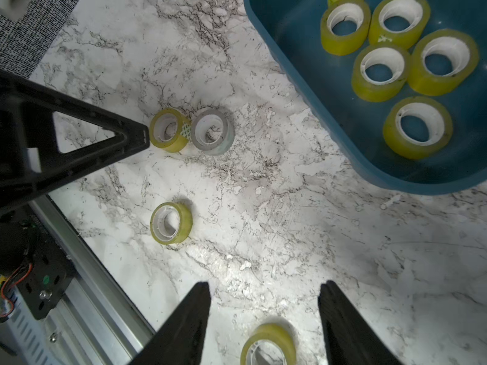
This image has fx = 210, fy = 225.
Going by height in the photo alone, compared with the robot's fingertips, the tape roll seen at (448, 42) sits higher.
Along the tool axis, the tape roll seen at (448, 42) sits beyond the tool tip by 150 millimetres.
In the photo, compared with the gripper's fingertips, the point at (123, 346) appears lower.
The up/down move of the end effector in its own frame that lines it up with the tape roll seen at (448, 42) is 108 millimetres up.
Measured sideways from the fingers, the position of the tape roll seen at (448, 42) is 159 millimetres to the right.
